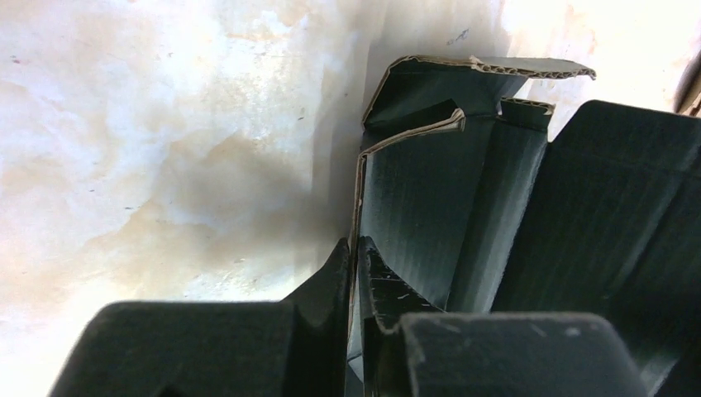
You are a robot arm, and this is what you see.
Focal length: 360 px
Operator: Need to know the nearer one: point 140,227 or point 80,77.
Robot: point 80,77
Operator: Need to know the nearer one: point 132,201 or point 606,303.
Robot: point 132,201
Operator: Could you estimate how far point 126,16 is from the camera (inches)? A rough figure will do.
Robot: 3
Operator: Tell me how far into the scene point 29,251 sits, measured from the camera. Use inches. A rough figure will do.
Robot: 4
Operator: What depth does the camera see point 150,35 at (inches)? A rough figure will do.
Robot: 3
